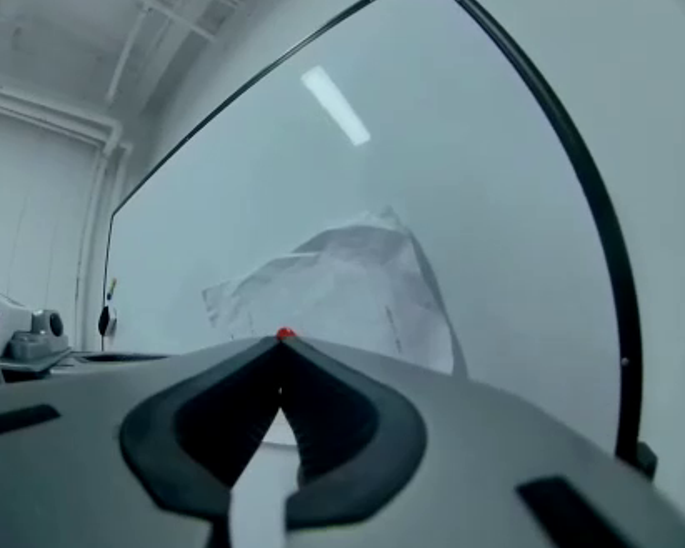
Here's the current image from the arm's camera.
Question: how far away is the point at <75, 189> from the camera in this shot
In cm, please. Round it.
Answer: 118cm

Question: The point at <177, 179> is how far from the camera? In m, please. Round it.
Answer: 0.42m

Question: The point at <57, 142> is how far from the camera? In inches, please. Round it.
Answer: 39in

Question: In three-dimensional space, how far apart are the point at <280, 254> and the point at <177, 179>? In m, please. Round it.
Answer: 0.34m

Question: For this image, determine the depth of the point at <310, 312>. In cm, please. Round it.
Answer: 26cm

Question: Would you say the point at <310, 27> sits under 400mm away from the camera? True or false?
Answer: false

